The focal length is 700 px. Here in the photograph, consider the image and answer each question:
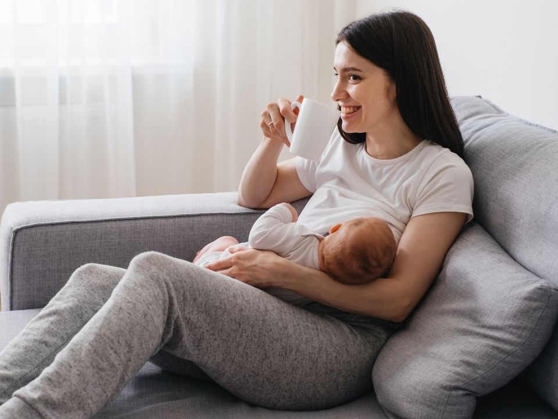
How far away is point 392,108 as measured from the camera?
1.63 metres

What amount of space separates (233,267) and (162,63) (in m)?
1.53

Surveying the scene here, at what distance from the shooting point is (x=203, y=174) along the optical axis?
304 cm

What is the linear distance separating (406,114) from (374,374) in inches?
23.7

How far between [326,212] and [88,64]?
4.85 feet

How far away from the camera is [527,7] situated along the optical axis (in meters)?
1.79

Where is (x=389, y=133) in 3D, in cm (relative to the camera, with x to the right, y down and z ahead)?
(26, -18, 166)

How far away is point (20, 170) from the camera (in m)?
2.74

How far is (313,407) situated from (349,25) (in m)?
0.86

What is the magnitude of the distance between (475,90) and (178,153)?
1313 mm

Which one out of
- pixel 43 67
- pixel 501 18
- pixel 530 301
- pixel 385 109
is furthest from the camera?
pixel 43 67

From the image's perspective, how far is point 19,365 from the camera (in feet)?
4.13

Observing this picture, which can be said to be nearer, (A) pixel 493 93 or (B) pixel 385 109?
(B) pixel 385 109

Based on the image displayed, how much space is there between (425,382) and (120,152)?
187 cm

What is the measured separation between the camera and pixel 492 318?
4.15ft

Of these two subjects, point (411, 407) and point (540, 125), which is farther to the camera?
point (540, 125)

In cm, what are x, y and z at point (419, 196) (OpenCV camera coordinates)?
(31, -3, 155)

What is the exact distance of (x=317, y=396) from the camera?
138cm

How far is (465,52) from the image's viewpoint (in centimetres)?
213

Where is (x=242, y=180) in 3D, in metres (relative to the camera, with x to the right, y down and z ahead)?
(-0.10, -0.08, 1.96)

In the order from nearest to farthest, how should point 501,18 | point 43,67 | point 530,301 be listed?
point 530,301 → point 501,18 → point 43,67

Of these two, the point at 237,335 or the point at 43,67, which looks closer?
the point at 237,335

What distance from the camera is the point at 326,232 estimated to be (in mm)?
1624
